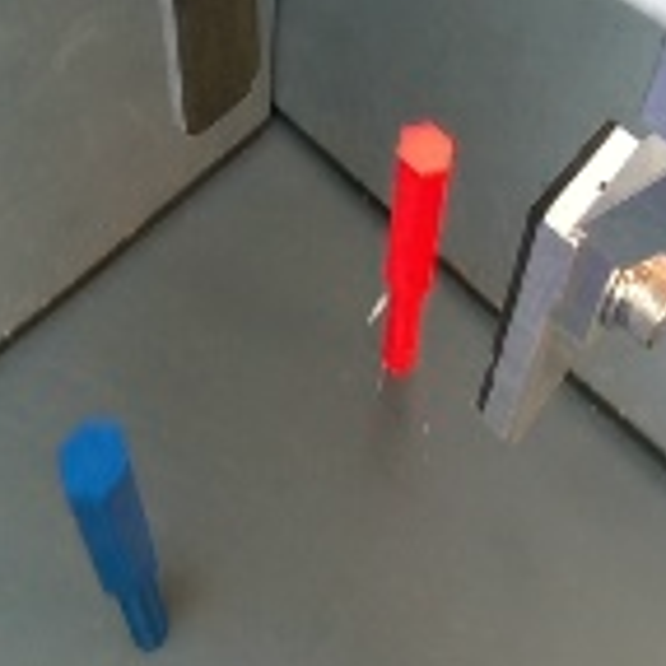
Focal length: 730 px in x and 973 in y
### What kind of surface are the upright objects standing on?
They are standing on a plain, flat grey surface.

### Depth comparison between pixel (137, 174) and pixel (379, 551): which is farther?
Pixel (137, 174) is further.

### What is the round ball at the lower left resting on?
It's not a ball; it's an upright prism-shaped peg.

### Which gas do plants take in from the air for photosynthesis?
Carbon dioxide

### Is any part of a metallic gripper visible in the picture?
Yes, a metallic gripper part is visible.

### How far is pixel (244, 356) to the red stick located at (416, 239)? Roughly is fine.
Around 11 cm, point to point.

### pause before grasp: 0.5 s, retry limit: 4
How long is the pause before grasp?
0.5 s

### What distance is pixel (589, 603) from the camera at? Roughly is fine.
That's 31 cm.

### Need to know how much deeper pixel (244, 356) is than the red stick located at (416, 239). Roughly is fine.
6 cm behind.

